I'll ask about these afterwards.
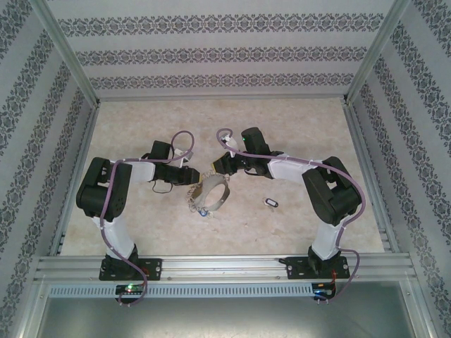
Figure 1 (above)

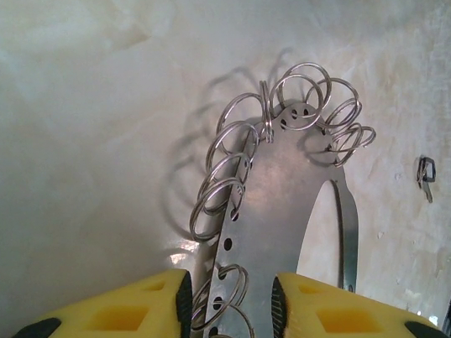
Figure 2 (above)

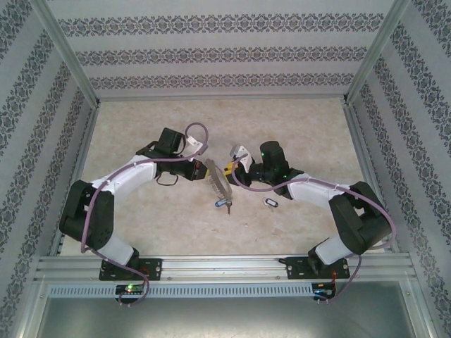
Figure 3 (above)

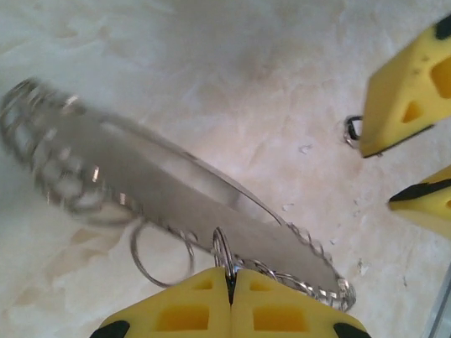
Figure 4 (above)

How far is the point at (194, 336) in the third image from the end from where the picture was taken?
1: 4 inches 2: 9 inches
1
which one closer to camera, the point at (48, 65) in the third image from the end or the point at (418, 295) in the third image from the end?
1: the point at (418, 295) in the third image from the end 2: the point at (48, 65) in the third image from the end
2
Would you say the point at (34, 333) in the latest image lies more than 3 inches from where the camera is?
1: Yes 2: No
1
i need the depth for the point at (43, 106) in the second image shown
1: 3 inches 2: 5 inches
1
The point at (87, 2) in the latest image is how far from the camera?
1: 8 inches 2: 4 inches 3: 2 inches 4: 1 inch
1
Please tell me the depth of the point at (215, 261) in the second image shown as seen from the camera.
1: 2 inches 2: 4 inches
2
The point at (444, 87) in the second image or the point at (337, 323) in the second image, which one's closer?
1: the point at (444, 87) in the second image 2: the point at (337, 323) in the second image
2
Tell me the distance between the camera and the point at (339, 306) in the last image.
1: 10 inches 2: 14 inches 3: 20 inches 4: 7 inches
1
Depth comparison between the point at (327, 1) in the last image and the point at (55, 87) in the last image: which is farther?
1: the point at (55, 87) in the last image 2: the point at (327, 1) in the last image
2
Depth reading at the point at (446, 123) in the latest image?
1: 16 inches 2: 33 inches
1
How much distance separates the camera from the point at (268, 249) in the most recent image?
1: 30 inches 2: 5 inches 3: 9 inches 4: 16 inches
3
